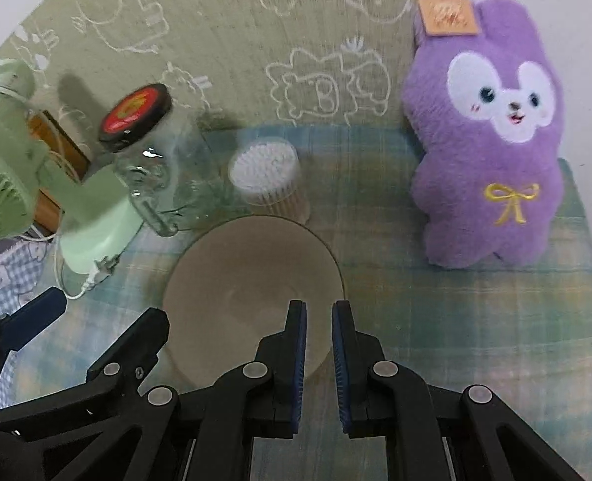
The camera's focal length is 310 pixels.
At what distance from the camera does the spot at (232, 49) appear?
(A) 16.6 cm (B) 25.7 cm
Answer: (B)
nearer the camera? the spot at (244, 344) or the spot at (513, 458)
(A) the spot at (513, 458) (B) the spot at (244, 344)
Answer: (A)
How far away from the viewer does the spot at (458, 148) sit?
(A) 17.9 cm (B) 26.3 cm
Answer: (A)
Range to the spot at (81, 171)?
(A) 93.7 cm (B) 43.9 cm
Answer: (B)
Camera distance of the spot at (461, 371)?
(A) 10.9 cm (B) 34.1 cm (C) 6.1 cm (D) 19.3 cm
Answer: (D)
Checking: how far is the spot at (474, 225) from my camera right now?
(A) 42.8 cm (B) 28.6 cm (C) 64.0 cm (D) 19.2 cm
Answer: (D)
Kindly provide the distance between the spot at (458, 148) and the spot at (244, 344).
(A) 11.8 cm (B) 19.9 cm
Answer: (B)
